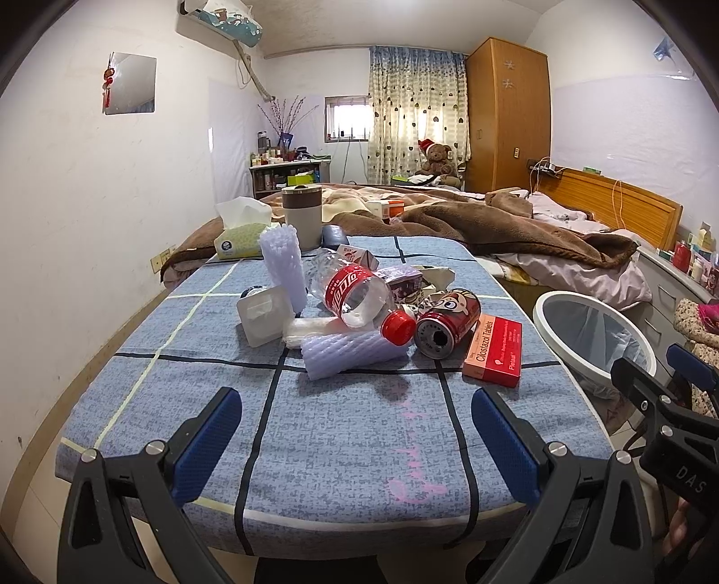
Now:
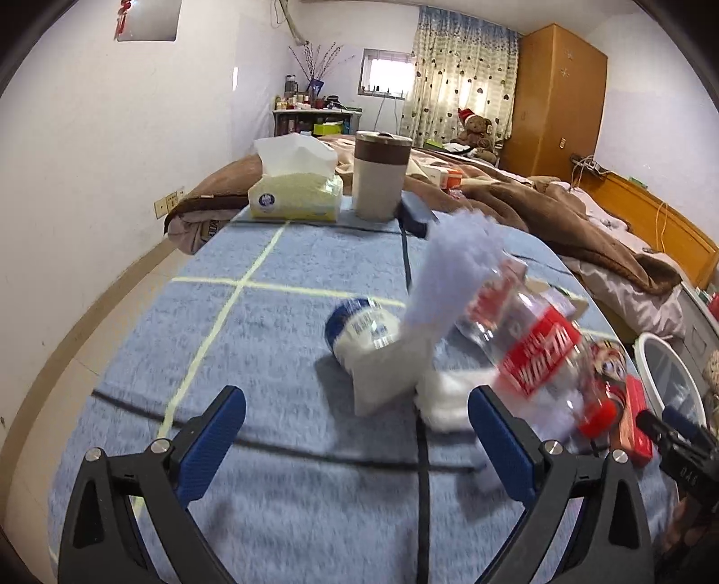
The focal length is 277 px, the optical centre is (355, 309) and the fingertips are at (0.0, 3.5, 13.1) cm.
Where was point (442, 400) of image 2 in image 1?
[293, 330]
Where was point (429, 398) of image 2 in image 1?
[286, 331]
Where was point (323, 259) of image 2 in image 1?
[258, 278]
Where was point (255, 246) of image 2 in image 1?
[217, 276]
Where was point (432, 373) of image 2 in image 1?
[290, 318]
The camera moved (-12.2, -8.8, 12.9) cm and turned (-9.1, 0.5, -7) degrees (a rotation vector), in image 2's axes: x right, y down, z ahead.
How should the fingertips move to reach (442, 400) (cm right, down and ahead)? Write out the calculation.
Match in image 1: (293, 330)
Lens distortion: small
Without the rotation = (293, 330) rotated by (9.1, -0.5, 7) degrees = (291, 278)
Disparity in x = 291 - 442 = -151 px
Pixels from centre = 291 - 355 = -64 px
Depth = (focal length · move right - pixels from centre · move ahead) / disparity = (277 · (-12.2) - (-64) · 12.9) / (-151) = (-3379.4 - (-825.6)) / (-151) = -2553.8 / (-151) = 16.9 cm
Right of the camera ≈ 5.7 cm
Down from the camera ≈ 5.9 cm
Offset = (right, down, depth) - fingertips = (5.7, 5.9, 16.9) - (0.0, 3.5, 13.1) = (5.7, 2.4, 3.8) cm
If I closed now, would that point be between the fingertips? no
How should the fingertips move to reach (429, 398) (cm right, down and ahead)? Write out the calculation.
Match in image 1: (286, 331)
Lens distortion: small
Without the rotation = (286, 331) rotated by (9.1, -0.5, 7) degrees = (284, 278)
Disparity in x = 284 - 429 = -145 px
Pixels from centre = 284 - 355 = -71 px
Depth = (focal length · move right - pixels from centre · move ahead) / disparity = (277 · (-12.2) - (-71) · 12.9) / (-145) = (-3379.4 - (-915.9)) / (-145) = -2463.5 / (-145) = 17.0 cm
Right of the camera ≈ 4.8 cm
Down from the camera ≈ 5.8 cm
Offset = (right, down, depth) - fingertips = (4.8, 5.8, 17.0) - (0.0, 3.5, 13.1) = (4.8, 2.3, 3.9) cm
If I closed now, would that point be between the fingertips? no
